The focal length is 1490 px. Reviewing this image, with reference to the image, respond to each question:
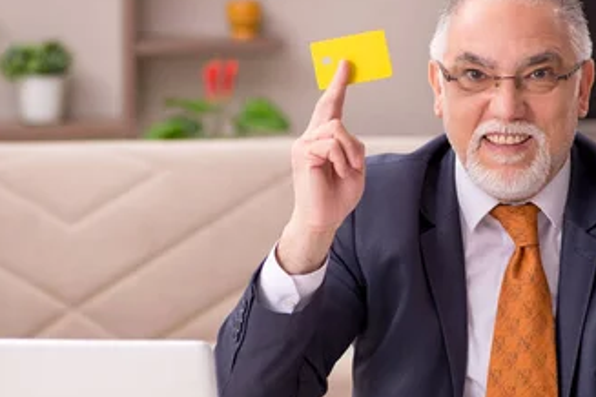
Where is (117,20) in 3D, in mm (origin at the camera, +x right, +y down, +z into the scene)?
(-677, -668, 5625)

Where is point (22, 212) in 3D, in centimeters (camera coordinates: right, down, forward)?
(-60, 3, 326)

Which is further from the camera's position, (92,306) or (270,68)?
(270,68)

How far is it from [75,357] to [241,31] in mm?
4141

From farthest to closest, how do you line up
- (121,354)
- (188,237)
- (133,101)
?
1. (133,101)
2. (188,237)
3. (121,354)

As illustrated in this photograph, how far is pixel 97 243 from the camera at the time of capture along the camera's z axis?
3.26m

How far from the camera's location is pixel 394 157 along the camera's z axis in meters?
2.05

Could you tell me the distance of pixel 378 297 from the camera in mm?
1967

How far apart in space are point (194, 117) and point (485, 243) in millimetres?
3731

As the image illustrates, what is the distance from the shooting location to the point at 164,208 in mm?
3268

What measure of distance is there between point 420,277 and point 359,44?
0.35 metres

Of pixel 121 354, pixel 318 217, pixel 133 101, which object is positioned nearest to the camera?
pixel 121 354

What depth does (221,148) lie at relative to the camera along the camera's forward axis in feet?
10.9

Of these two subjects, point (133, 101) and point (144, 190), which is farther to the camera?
point (133, 101)

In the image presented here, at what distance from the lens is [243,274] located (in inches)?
129

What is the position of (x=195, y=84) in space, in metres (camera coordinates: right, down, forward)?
(-0.39, -0.43, 5.69)

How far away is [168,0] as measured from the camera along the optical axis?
5.63m

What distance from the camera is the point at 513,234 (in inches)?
76.8

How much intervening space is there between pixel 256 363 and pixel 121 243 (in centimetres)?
148

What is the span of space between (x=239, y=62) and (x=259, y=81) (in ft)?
0.34

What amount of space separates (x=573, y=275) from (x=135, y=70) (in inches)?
149

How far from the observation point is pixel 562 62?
1913 mm

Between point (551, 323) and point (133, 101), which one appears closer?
point (551, 323)
